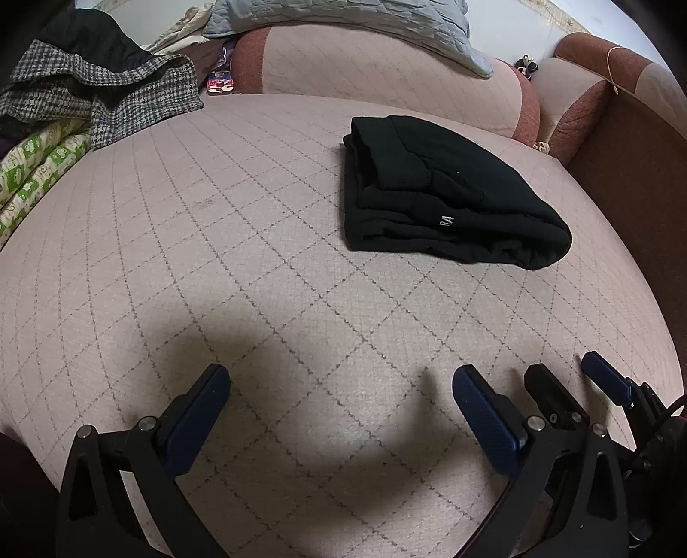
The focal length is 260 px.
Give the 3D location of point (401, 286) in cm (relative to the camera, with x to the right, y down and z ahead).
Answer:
(3.8, -0.1, 16.9)

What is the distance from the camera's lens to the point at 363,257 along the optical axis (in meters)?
0.181

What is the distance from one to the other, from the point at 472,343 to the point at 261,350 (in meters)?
0.125

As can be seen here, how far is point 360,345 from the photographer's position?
140 millimetres

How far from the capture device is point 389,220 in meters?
0.176

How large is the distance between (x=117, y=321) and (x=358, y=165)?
0.215 m

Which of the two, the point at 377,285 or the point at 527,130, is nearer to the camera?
the point at 377,285

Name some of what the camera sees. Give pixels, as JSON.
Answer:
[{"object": "green-patterned cloth", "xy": [41, 171]}, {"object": "houndstooth garment", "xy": [107, 94]}]

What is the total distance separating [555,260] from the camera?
19.0 cm

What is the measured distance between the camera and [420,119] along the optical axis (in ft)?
0.761

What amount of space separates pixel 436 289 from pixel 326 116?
338 mm

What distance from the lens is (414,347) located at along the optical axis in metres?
0.143

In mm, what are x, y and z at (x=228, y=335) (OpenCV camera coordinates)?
(-61, 25, 132)

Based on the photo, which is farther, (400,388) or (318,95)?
(318,95)

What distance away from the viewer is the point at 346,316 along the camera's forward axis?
15.0cm

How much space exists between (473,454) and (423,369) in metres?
0.057

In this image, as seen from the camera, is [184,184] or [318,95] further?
[318,95]

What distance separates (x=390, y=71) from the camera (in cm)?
42.8
